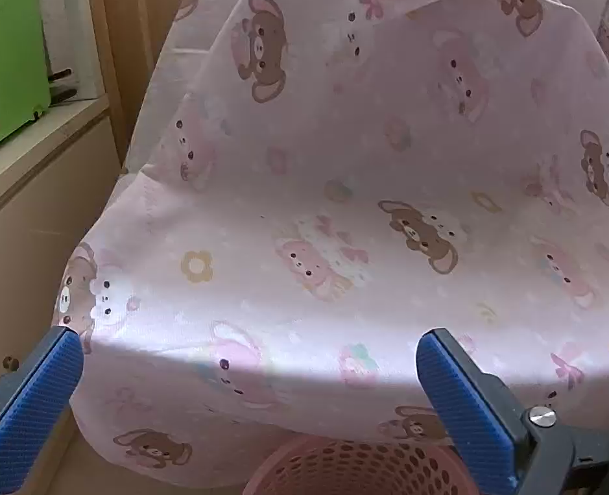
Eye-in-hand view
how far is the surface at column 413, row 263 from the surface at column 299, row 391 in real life 0.127 m
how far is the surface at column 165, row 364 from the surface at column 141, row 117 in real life 0.284 m
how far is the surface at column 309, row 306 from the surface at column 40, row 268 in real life 0.400 m
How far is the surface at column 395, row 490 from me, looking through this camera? 0.445 m
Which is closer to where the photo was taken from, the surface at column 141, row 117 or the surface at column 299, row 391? the surface at column 299, row 391
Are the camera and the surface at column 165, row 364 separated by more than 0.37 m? no
